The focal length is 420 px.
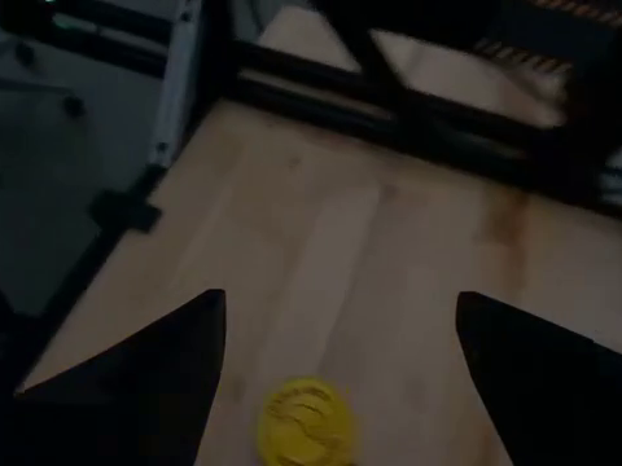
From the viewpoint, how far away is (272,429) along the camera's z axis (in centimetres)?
19.7

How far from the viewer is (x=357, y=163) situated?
42.6 cm

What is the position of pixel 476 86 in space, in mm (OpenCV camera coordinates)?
(194, -173, 495)

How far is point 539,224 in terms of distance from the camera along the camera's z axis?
0.402 meters

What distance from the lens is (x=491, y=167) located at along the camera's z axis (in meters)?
0.416

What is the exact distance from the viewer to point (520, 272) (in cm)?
37.4

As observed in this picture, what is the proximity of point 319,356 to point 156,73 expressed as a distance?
0.356 m

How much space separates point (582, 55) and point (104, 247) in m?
0.431

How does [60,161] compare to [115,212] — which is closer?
[115,212]

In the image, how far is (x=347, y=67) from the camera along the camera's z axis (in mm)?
496

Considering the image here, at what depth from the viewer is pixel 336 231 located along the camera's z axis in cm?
38.5

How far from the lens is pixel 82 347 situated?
0.317 metres

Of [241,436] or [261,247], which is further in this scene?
[261,247]

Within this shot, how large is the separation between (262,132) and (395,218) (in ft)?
0.542

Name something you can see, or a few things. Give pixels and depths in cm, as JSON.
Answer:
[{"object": "yellow lid", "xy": [307, 421], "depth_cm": 20.1}]

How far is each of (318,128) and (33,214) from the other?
126.0 cm

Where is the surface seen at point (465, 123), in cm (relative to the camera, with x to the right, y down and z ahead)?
(16.1, -11.4, 44.0)

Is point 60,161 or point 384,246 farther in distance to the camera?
point 60,161
